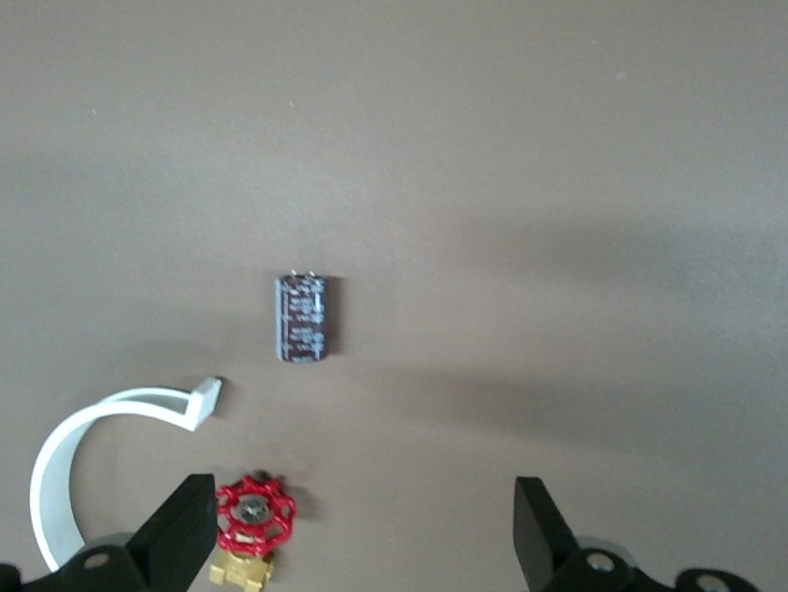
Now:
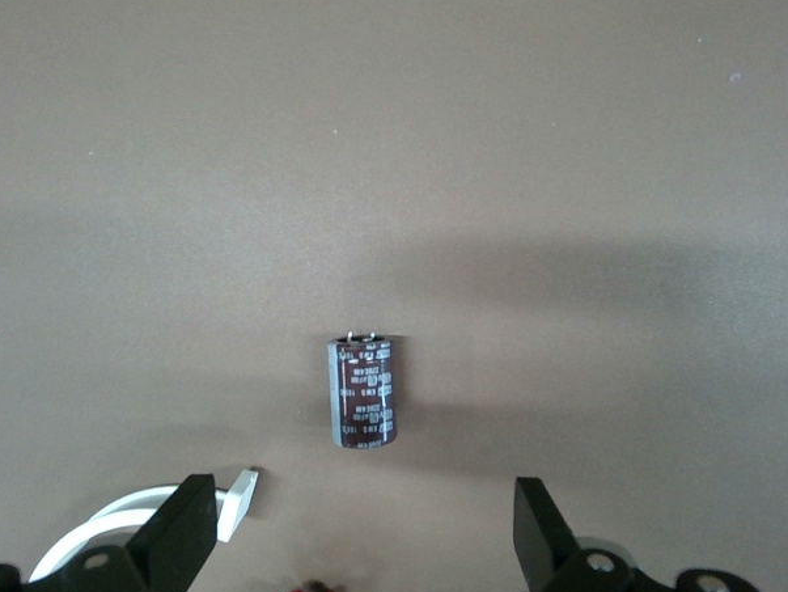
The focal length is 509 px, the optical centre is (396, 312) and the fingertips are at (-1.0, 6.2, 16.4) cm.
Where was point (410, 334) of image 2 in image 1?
[346, 277]
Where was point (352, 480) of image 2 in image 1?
[295, 390]
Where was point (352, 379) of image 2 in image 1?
[290, 306]
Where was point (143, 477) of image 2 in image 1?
[128, 380]
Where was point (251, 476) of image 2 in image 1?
[215, 382]
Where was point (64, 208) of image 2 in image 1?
[72, 156]
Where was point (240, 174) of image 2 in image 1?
[214, 136]
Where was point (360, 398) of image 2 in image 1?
[296, 322]
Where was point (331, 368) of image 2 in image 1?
[276, 298]
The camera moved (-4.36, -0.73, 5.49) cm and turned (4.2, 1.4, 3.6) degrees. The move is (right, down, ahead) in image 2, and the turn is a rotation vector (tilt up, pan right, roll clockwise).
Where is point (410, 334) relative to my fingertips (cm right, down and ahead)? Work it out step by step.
Match in image 1: (346, 277)
Lens distortion: small
Without the rotation = (346, 277) rotated by (-4.2, -1.4, -3.6) degrees = (333, 318)
Shift in x = 333 - 410 = -77 px
Pixels from centre = 333 - 396 = -63 px
Depth = (focal length · move right - pixels from centre · move ahead) / shift = (509 · (-4.36) - (-63) · 5.49) / (-77) = (-2219.24 - (-345.87)) / (-77) = -1873.37 / (-77) = 24.3 cm
Right of the camera = (x - centre x) · depth / focal length = (410 - 396) · 24.3 / 509 = 0.7 cm
Down from the camera = (y - centre y) · depth / focal length = (334 - 312) · 24.3 / 509 = 1.1 cm
Offset = (right, down, depth) - fingertips = (0.7, 1.1, 24.3) - (-1.0, 6.2, 16.4) = (1.7, -5.1, 7.9) cm
Between the fingers? no
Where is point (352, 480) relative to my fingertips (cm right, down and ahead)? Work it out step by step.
Match in image 1: (295, 390)
Lens distortion: small
Without the rotation = (295, 390) rotated by (-4.2, -1.4, -3.6) degrees = (287, 436)
Shift in x = 287 - 352 = -65 px
Pixels from centre = 287 - 396 = -109 px
Depth = (focal length · move right - pixels from centre · move ahead) / shift = (509 · (-4.36) - (-109) · 5.49) / (-65) = (-2219.24 - (-598.41)) / (-65) = -1620.83 / (-65) = 24.9 cm
Right of the camera = (x - centre x) · depth / focal length = (352 - 396) · 24.9 / 509 = -2.2 cm
Down from the camera = (y - centre y) · depth / focal length = (480 - 312) · 24.9 / 509 = 8.2 cm
Offset = (right, down, depth) - fingertips = (-2.2, 8.2, 24.9) - (-1.0, 6.2, 16.4) = (-1.2, 2.0, 8.5) cm
Between the fingers? no
